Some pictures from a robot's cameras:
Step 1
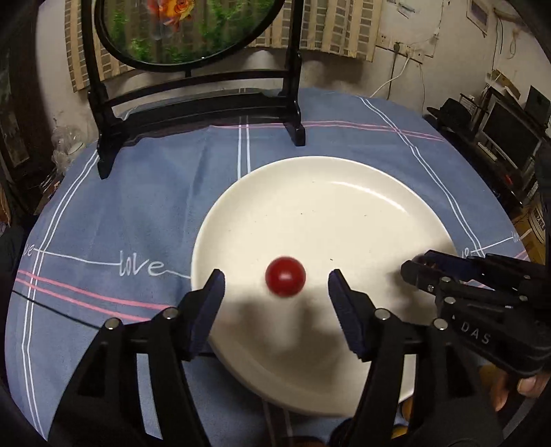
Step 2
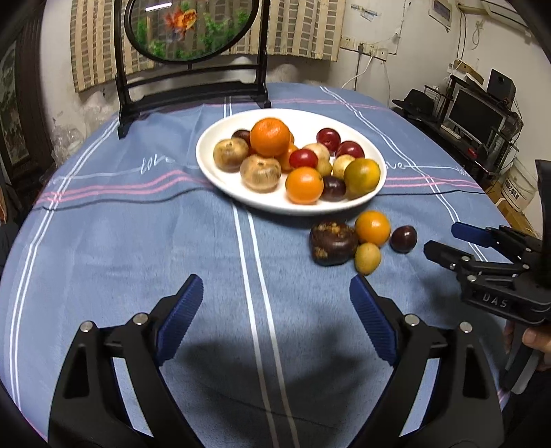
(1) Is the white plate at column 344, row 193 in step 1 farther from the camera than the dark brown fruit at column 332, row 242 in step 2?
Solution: yep
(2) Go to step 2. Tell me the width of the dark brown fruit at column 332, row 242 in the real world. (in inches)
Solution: 1.7 in
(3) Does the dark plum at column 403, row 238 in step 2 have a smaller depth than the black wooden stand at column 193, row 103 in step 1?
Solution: yep
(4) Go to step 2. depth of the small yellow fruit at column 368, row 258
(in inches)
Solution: 6.6 in
